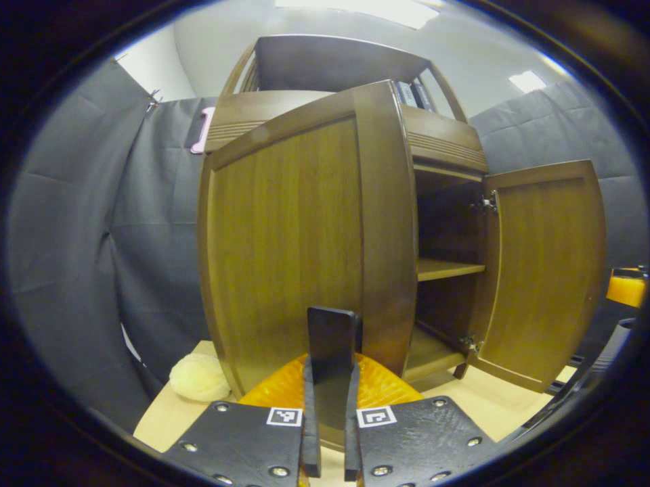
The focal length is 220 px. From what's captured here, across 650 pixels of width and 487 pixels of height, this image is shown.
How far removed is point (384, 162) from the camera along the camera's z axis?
124 mm

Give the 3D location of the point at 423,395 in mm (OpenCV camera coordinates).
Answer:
(264, 461, 397)

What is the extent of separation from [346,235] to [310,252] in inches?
1.24

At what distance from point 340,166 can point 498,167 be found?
1.313 m

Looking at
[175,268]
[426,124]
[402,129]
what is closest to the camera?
[402,129]

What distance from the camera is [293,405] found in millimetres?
71

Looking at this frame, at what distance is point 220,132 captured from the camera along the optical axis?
11.38 inches

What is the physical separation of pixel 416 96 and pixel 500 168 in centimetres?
76.7

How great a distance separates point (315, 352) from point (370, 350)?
41 mm

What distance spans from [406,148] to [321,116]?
0.081 m

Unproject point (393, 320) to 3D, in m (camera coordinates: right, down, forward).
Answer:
(0.042, 0.054, 0.121)

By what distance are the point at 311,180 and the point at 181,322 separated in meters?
0.988

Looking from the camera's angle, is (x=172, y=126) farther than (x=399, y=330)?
Yes

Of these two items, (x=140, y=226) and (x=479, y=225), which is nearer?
(x=479, y=225)

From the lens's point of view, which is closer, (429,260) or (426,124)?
(426,124)

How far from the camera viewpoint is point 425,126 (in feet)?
1.194

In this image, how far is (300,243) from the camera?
163 mm

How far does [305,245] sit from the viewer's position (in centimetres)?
16.1

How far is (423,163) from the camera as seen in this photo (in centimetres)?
36.6

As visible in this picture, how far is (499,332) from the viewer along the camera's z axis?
13.30 inches

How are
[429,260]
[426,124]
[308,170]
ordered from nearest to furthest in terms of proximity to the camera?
[308,170] → [426,124] → [429,260]

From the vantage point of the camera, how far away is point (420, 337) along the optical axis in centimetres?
59.9

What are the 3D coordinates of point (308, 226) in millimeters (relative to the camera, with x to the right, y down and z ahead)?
(-12, -15, 159)
